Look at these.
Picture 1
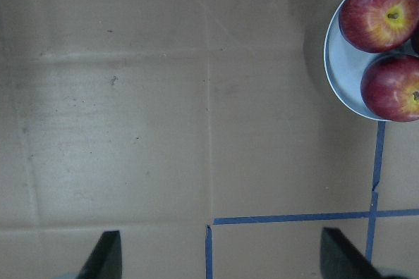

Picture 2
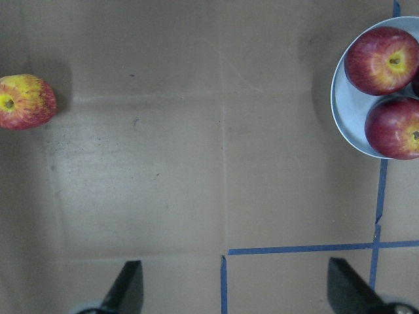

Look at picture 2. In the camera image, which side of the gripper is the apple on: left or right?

Right

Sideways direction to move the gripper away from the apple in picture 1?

Left

